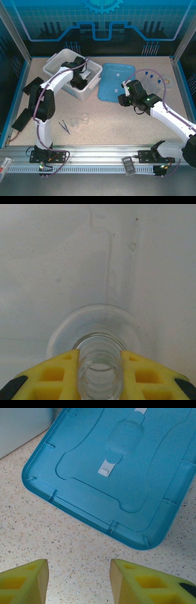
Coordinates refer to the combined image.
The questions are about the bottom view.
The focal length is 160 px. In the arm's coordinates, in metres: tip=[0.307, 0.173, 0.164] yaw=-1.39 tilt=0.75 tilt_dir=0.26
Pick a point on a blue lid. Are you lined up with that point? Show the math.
Blue lid: pixel (129, 481)
Spot straight below the gripper: (86, 559)
Error right in the picture ≈ 0.072 m
Error up in the picture ≈ 0.119 m
Picture right, in the arm's axes = (cos(yaw), sin(yaw)) = (cos(-1.39), sin(-1.39)) = (0.180, -0.984)
Picture up, in the arm's axes = (-sin(yaw), cos(yaw)) = (0.984, 0.180)
Move = error right * picture right + error up * picture up = 0.072 * (0.180, -0.984) + 0.119 * (0.984, 0.180) = (0.130, -0.049) m
Goal = tip + move = (0.307, 0.173) + (0.130, -0.049) = (0.437, 0.124) m
Distance to move = sqrt(0.130^2 + (-0.049)^2) = 0.139 m
Lined up (within 0.02 m)? 0.139 >= 0.02, so no
